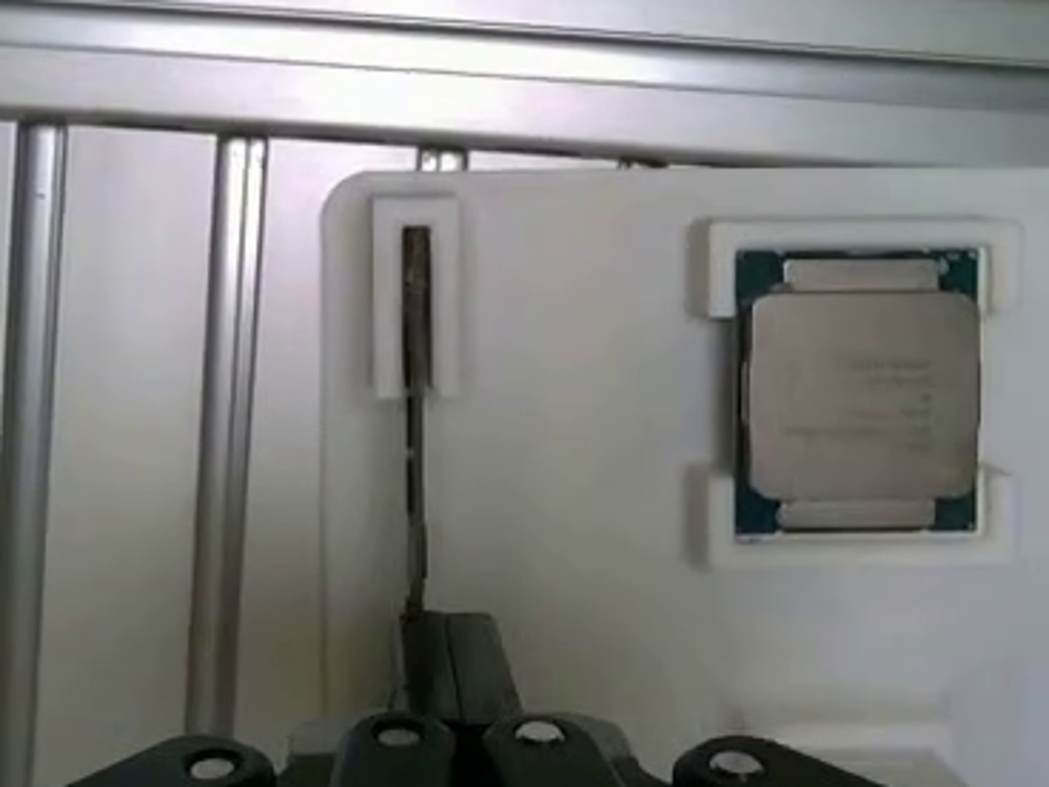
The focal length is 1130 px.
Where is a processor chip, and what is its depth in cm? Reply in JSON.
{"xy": [856, 340], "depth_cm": 20.2}
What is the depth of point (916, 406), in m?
0.202
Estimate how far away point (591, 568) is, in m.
0.216
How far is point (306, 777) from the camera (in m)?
0.106
